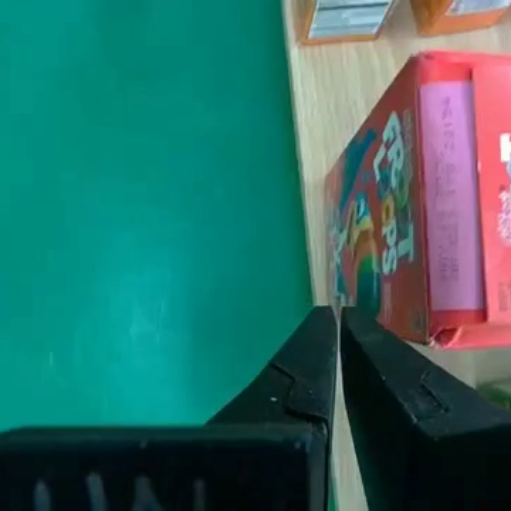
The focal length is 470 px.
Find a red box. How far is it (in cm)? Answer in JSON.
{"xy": [454, 246], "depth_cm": 10.8}
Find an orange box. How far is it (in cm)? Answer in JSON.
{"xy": [442, 20], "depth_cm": 23.0}
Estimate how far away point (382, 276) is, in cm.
14.1
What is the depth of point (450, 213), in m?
0.109
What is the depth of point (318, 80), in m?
0.235
